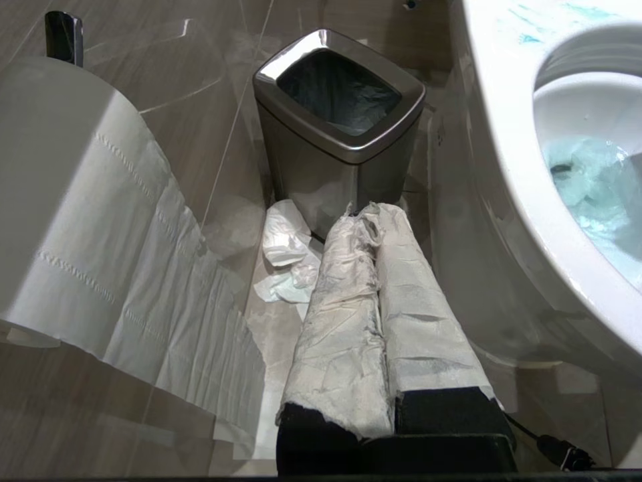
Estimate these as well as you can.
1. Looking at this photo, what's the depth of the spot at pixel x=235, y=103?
Maybe 24.5 inches.
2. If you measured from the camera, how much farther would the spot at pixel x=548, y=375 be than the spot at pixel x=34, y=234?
Estimated 24.0 inches.
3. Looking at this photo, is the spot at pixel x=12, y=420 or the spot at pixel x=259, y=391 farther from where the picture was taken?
Probably the spot at pixel x=259, y=391.
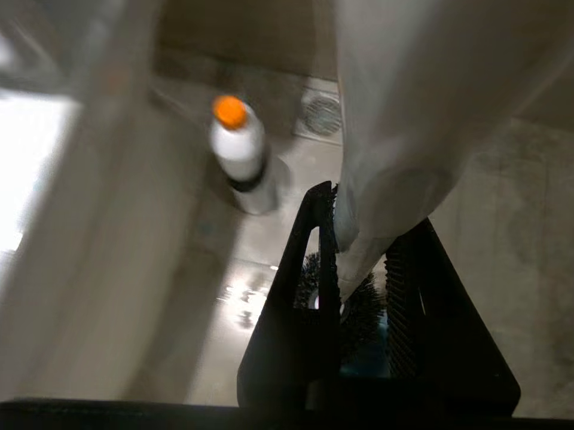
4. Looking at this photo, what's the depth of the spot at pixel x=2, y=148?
Maybe 10.1 inches.
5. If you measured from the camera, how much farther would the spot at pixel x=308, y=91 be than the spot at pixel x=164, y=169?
Estimated 7.8 inches.
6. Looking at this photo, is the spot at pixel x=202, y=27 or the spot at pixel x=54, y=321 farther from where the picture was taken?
Probably the spot at pixel x=202, y=27.
